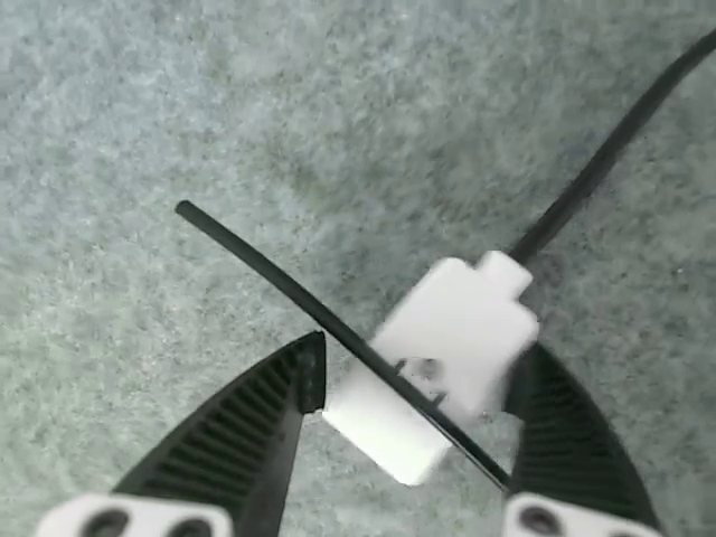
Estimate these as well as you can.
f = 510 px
Which one's further back, point (206, 190) or point (652, 34)?
(A) point (652, 34)
(B) point (206, 190)
B
Work out how far the white plastic block located at (448, 346) is from the camera's viewpoint.
(A) 47.4 cm
(B) 11.2 cm
(C) 23.0 cm
(D) 97.4 cm
B
How far into the scene is point (208, 120), counting from the camera?
(A) 2.0 cm
(B) 4.0 cm
(C) 8.1 cm
(D) 16.4 cm
D
Is the distance from the camera to point (610, 378) smaller than the distance from the camera to point (338, 295)?
(A) Yes
(B) No
A
